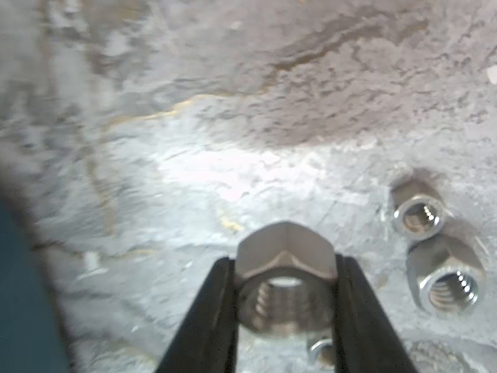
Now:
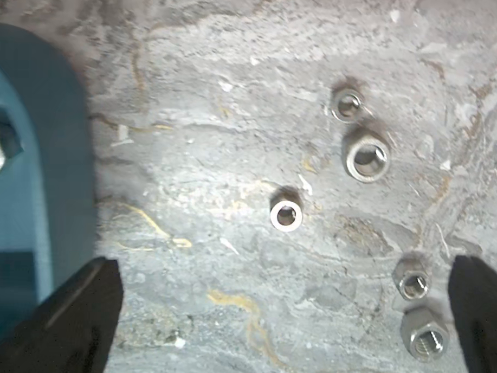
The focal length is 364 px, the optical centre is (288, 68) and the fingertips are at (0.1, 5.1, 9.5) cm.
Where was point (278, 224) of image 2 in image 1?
[319, 355]
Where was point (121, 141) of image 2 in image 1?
[90, 272]
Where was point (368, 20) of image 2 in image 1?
[451, 85]
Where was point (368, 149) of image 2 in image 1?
[451, 275]
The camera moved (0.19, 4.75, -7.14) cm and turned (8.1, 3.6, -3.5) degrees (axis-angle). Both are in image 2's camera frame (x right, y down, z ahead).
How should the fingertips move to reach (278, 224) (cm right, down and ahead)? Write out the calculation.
Same point in image 1: (319, 355)
Lens distortion: small
Corrected for the turn = (319, 355) rotated by (-8.1, -3.6, 3.5) degrees = (277, 450)
Shift in y = 450 - 224 = 226 px
Pixels from centre = 450 - 68 = 382 px
Depth = (focal length * move down - pixels from centre * move ahead) / shift = (364 * 4.75 - 382 * (-7.14)) / 226 = (1729 - (-2727.48)) / 226 = 4456.48 / 226 = 19.7 cm
Right of the camera ~ -0.5 cm
Down from the camera ~ 7.9 cm
From the fingertips = (right, down, depth) - fingertips = (-0.5, 7.9, 19.7) - (0.1, 5.1, 9.5) = (-0.6, 2.8, 10.2) cm
Between the fingers? no
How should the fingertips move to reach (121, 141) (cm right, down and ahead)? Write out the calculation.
Same point in image 1: (90, 272)
Lens distortion: small
Corrected for the turn = (90, 272) rotated by (-8.1, -3.6, 3.5) degrees = (22, 341)
Shift in y = 341 - 141 = 200 px
Pixels from centre = 341 - 68 = 273 px
Depth = (focal length * move down - pixels from centre * move ahead) / shift = (364 * 4.75 - 273 * (-7.14)) / 200 = (1729 - (-1949.22)) / 200 = 3678.22 / 200 = 18.4 cm
Right of the camera ~ -8.4 cm
Down from the camera ~ 3.4 cm
From the fingertips = (right, down, depth) - fingertips = (-8.4, 3.4, 18.4) - (0.1, 5.1, 9.5) = (-8.5, -1.7, 8.9) cm
Between the fingers? no
